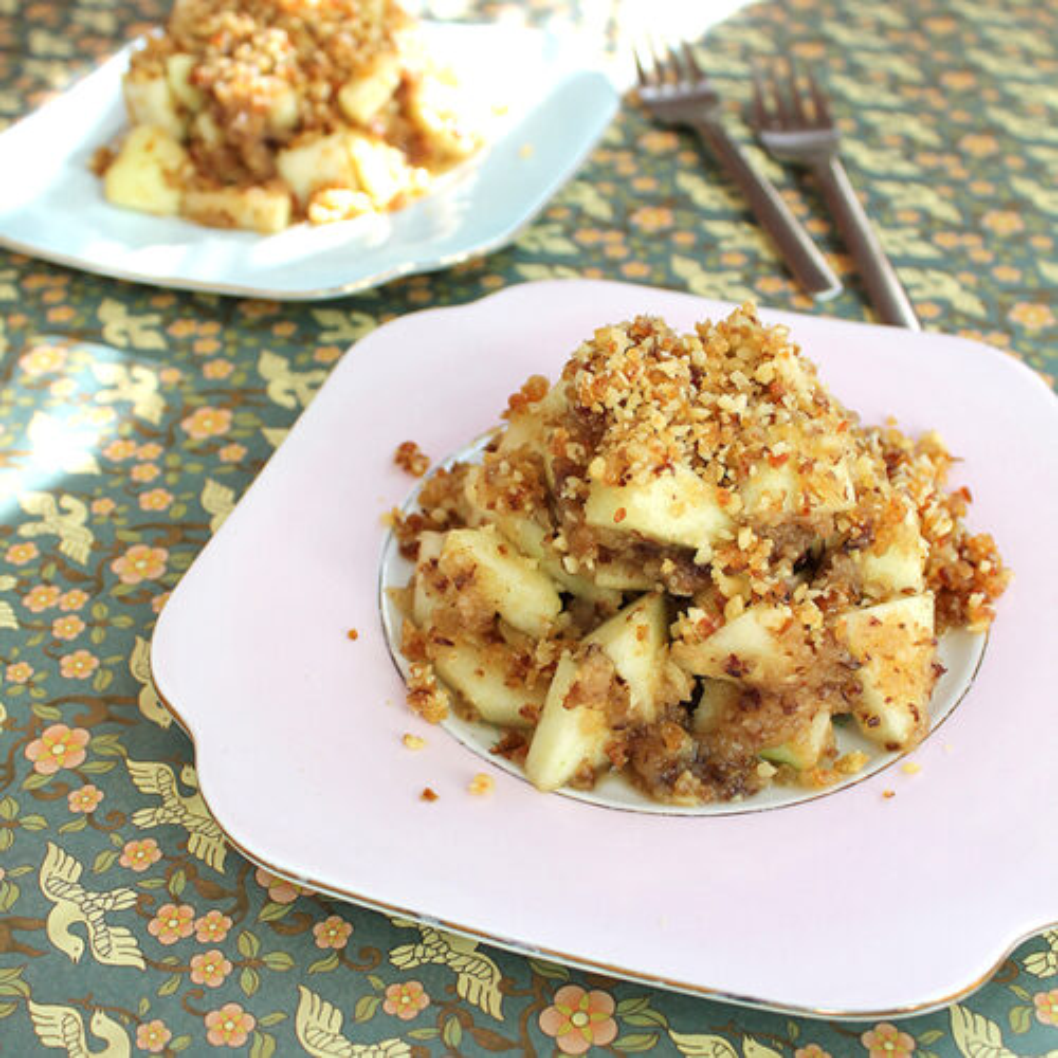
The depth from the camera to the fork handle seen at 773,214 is 20.5 inches.
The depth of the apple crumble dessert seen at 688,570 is 13.5 inches.
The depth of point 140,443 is 17.7 inches.
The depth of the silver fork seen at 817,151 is 21.6 inches.
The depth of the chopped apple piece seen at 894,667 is 13.5 inches.
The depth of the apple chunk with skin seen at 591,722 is 13.3 inches.
